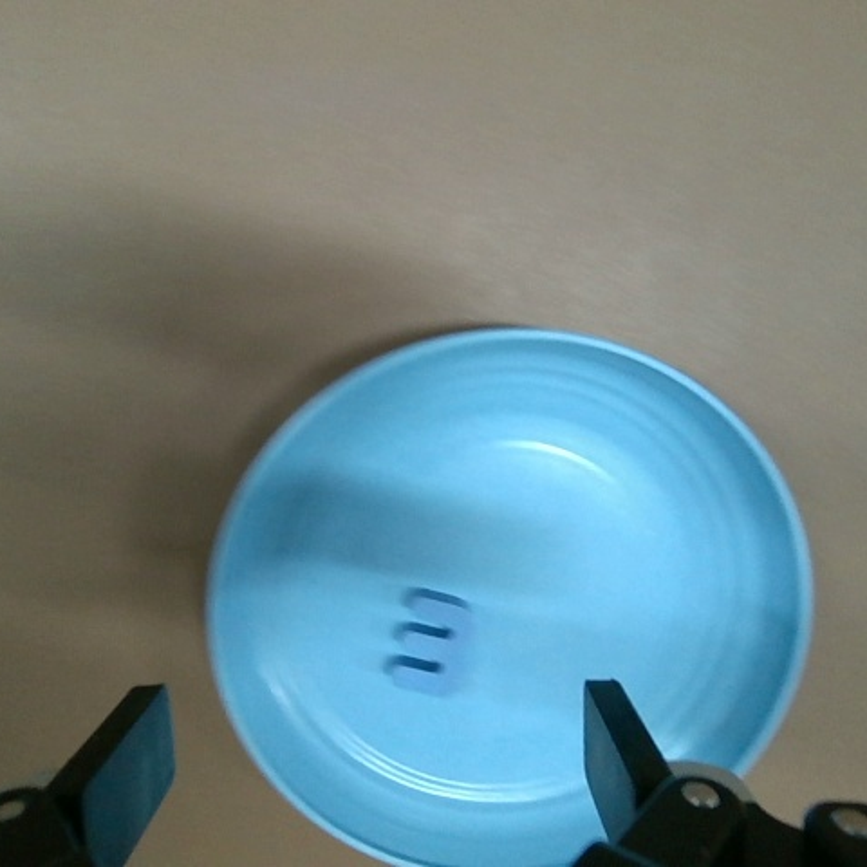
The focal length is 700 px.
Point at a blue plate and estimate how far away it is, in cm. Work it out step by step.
Position in the image: (710, 542)
Edge pixels: (237, 735), (768, 456)
Size in the image = sqrt((768 - 237)^2 + (735 - 456)^2) = 600 px
Real size ≈ 19.5 cm
Distance from the camera = focal length * real size / size in the image = 700 * 19.5 / 600 = 22.8 cm
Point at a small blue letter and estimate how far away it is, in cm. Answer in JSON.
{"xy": [430, 638], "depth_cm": 24.4}
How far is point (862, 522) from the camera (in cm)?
24.8
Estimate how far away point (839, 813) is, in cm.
9.7
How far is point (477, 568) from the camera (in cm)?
24.3
